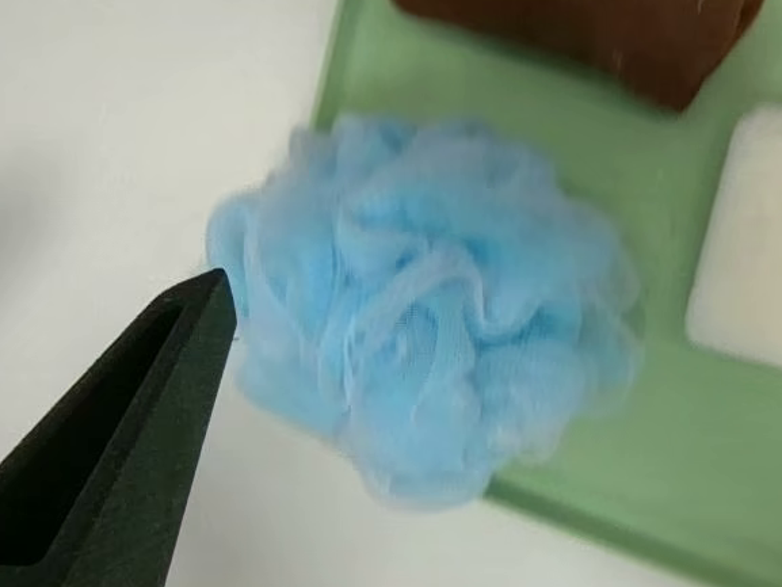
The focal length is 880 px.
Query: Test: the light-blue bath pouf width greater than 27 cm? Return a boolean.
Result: false
